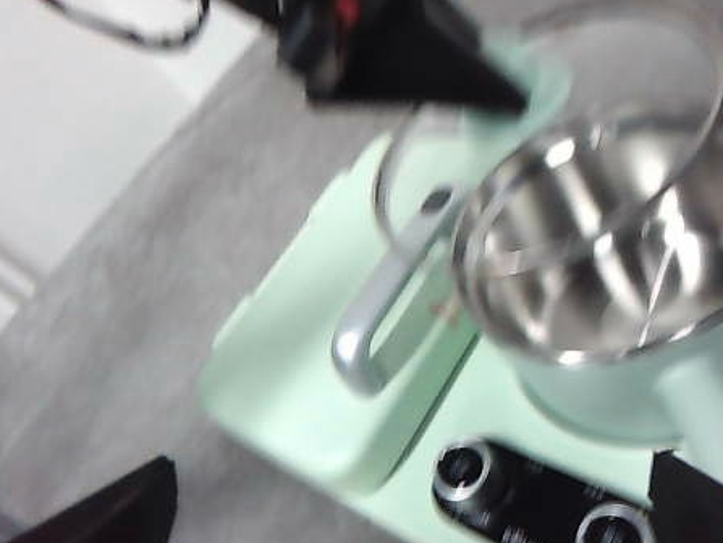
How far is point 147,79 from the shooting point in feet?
5.22

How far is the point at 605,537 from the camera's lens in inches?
12.27

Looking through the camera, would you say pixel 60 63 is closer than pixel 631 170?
No

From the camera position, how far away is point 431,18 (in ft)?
0.97

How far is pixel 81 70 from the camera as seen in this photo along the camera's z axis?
151.5cm

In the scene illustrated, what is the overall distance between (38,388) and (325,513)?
41.0cm

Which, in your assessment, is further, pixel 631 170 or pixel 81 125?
pixel 81 125

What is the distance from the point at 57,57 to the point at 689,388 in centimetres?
147.2

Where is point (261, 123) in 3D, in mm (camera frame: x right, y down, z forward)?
(-118, -175, 885)

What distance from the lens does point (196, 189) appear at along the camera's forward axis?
860 mm

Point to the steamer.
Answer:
(629, 248)

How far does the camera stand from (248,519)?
51.7 cm

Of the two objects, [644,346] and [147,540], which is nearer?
[147,540]

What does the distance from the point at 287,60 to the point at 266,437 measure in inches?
9.33

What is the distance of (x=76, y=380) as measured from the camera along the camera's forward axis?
29.02 inches

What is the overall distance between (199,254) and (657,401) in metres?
0.55

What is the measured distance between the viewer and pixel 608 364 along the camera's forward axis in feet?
0.95

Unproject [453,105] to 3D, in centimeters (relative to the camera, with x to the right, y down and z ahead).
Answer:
(4.2, -7.5, 33.2)
